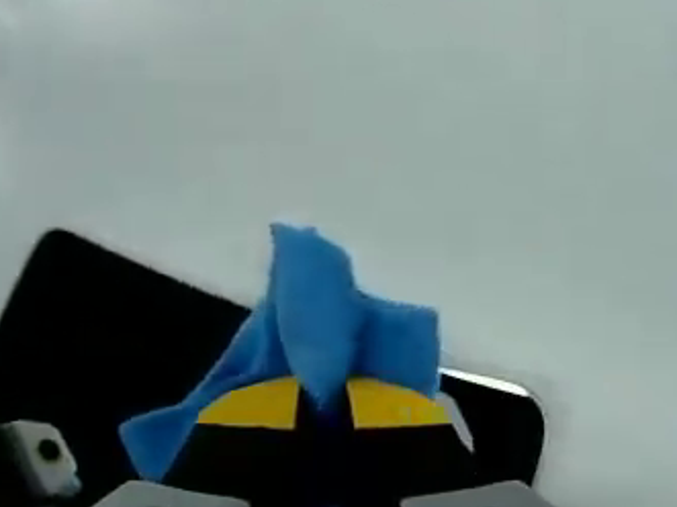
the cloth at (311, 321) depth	11.2 centimeters
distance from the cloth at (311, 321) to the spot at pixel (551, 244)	9.3 centimeters
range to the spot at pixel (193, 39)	22.0 centimeters
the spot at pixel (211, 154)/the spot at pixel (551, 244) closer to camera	the spot at pixel (551, 244)
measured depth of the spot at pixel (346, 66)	19.2 centimeters
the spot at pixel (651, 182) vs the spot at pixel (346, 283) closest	the spot at pixel (346, 283)
